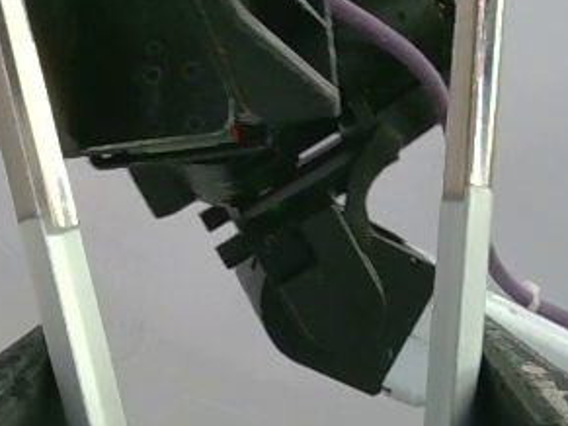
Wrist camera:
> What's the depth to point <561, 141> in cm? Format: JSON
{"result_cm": 69.3}
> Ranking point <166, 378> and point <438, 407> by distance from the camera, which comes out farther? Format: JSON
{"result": "point <166, 378>"}
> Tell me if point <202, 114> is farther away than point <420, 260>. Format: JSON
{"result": false}
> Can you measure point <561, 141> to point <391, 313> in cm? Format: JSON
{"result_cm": 42.8}
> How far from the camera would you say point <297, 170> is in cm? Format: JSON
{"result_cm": 31.3}
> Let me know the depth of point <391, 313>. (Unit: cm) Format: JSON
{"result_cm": 32.0}
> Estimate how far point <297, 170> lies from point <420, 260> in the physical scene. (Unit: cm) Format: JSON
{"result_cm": 5.9}
